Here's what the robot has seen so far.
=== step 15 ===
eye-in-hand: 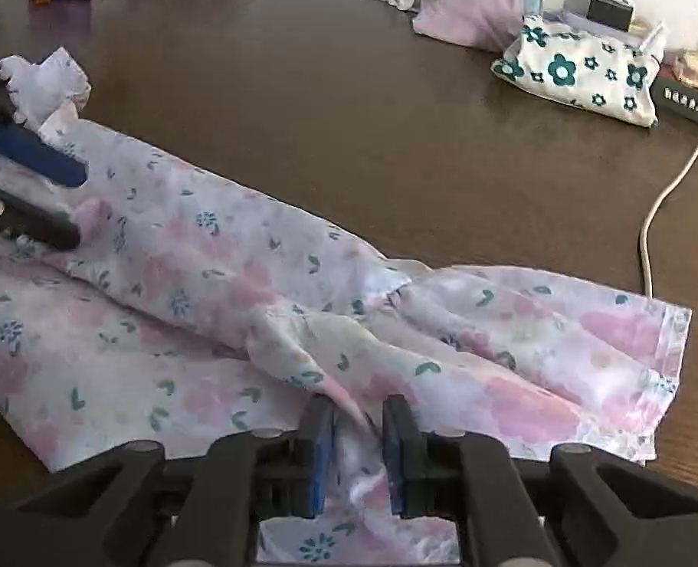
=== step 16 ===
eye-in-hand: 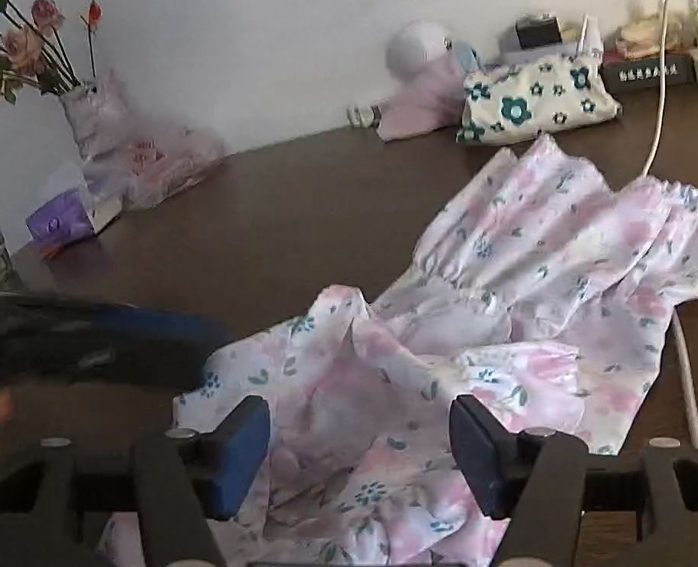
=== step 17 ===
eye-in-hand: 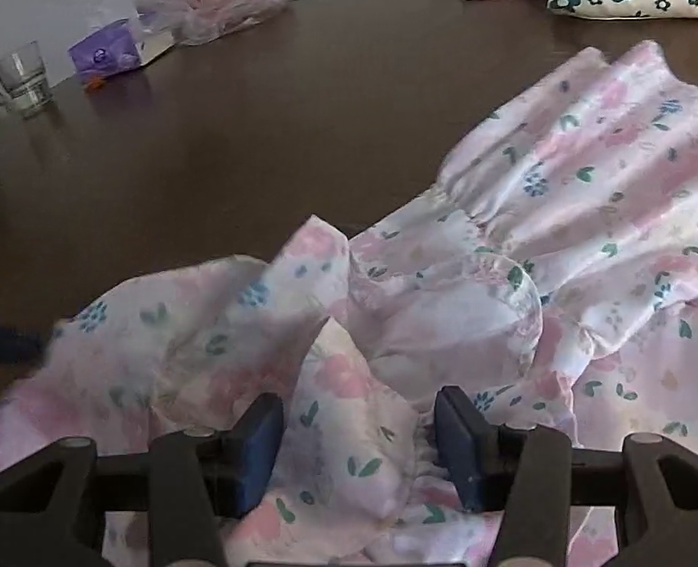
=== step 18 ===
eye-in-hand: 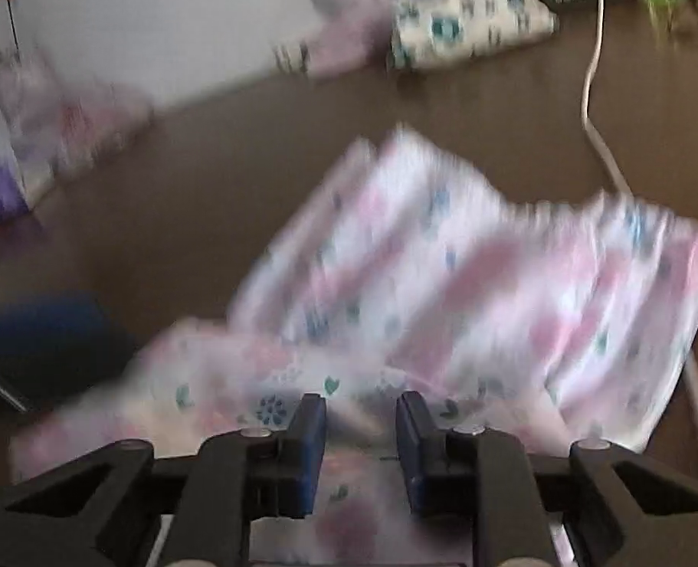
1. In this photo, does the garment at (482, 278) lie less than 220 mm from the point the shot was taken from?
yes
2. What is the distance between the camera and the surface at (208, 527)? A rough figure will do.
68 mm
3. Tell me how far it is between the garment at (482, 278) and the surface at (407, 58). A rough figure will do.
412 mm
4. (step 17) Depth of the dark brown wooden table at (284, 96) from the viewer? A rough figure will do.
473 mm
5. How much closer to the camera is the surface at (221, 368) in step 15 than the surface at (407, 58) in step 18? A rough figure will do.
321 mm
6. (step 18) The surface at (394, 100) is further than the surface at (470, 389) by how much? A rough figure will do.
342 mm
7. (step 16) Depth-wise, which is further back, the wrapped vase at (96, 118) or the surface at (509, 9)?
the wrapped vase at (96, 118)
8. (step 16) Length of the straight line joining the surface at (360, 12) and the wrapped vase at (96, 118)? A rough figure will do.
555 mm
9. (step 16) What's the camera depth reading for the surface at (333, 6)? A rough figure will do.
786 mm
